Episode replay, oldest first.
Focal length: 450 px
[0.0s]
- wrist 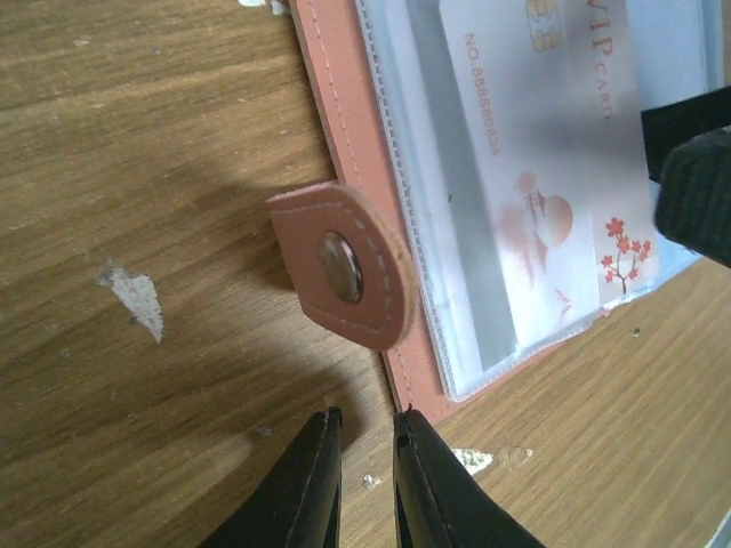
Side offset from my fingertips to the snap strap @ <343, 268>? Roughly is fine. From here, 4 mm to the left.
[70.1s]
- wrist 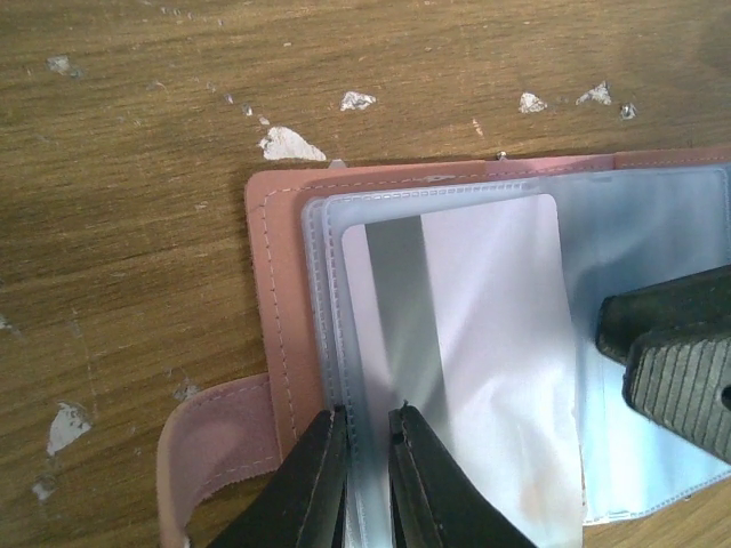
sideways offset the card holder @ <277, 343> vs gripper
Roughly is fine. Approximately 19 mm to the left.
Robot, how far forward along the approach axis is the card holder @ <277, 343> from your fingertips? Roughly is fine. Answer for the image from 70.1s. Approximately 8 mm.
